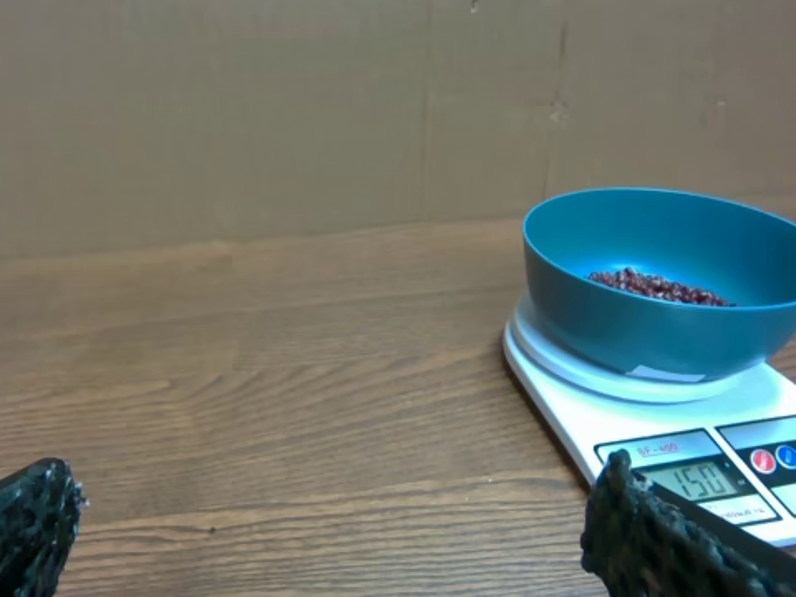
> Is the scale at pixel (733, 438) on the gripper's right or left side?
right
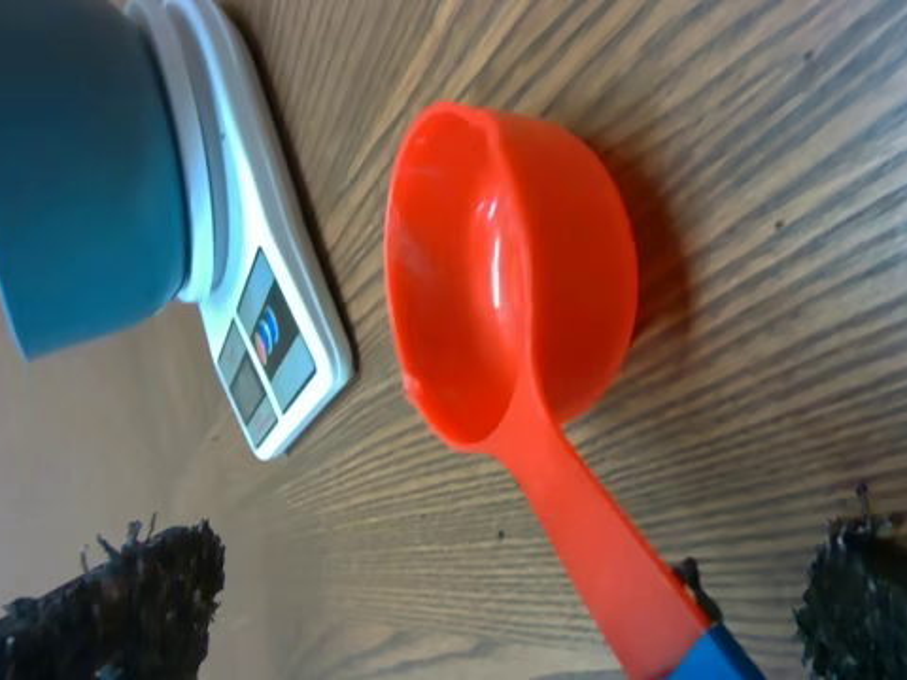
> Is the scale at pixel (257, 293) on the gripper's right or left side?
left
